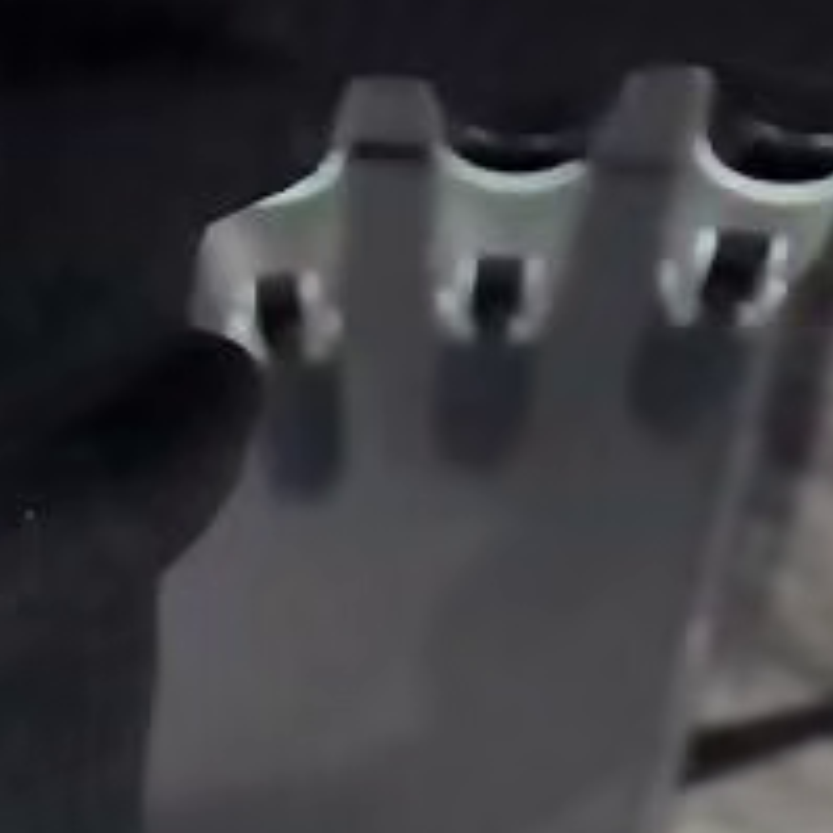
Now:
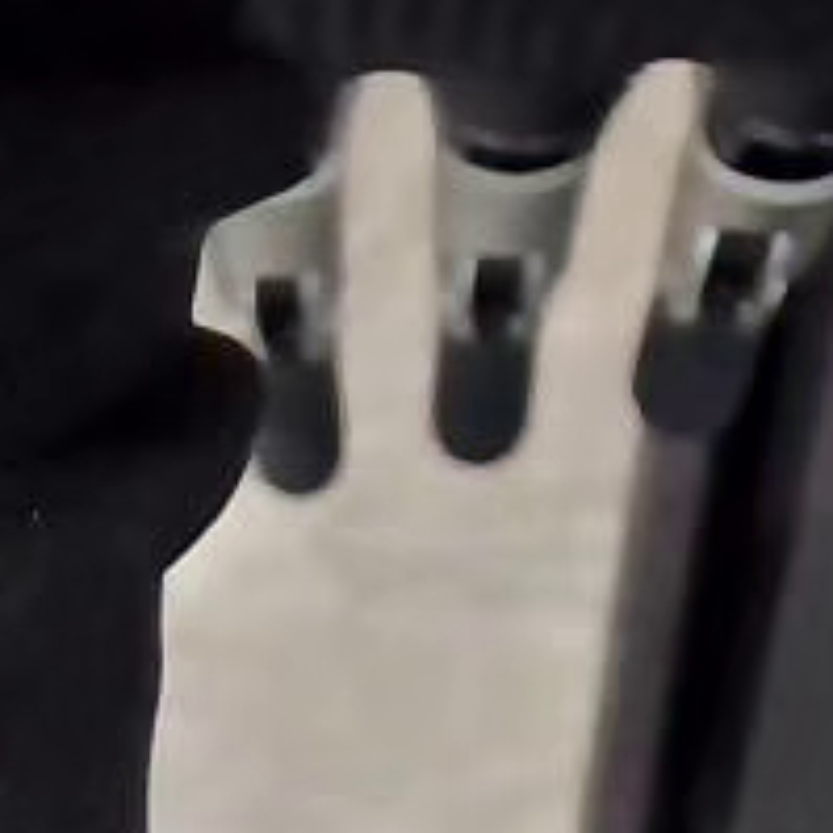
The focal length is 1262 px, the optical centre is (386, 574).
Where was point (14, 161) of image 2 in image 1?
on the gripper
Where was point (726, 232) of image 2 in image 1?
on the gripper
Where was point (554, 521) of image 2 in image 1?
out of view
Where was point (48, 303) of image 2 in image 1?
on the gripper
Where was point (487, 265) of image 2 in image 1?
on the gripper
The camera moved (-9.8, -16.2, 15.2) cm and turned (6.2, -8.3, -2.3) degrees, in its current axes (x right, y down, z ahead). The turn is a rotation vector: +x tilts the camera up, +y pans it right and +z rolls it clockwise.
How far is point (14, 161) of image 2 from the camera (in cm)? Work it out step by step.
Same point in image 1: it moves with the camera, so can't triangulate
Estimated depth ≈ 4.9 cm
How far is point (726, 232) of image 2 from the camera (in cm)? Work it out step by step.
Same point in image 1: it moves with the camera, so can't triangulate
Estimated depth ≈ 14.7 cm
